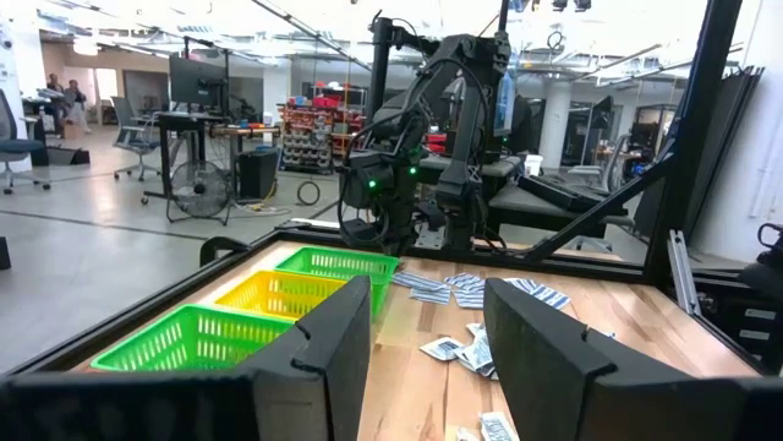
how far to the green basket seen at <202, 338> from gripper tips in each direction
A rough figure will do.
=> 0.20 meters to the left / 0.19 meters down / 0.23 meters forward
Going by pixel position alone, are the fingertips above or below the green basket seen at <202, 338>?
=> above
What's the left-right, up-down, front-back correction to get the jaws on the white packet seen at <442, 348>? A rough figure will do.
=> 0.04 meters to the right / 0.23 meters down / 0.27 meters forward
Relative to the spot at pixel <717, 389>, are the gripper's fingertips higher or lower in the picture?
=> higher
